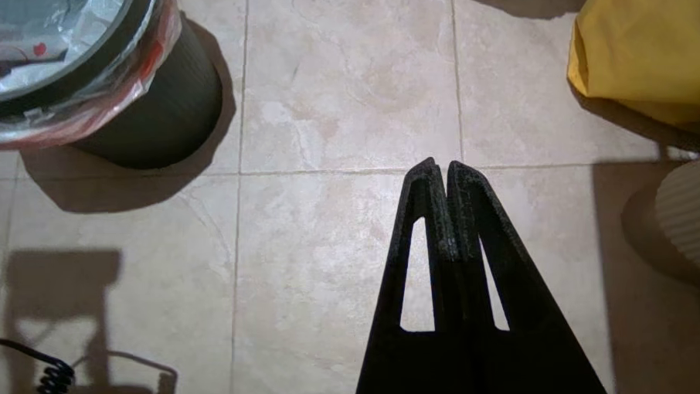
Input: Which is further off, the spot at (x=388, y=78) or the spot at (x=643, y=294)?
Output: spot at (x=388, y=78)
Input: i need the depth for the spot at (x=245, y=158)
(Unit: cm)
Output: 69.2
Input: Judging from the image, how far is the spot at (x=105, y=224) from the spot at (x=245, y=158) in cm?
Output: 20.1
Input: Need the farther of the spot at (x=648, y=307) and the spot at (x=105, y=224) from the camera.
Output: spot at (x=105, y=224)
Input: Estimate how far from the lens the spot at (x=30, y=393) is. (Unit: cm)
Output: 65.4
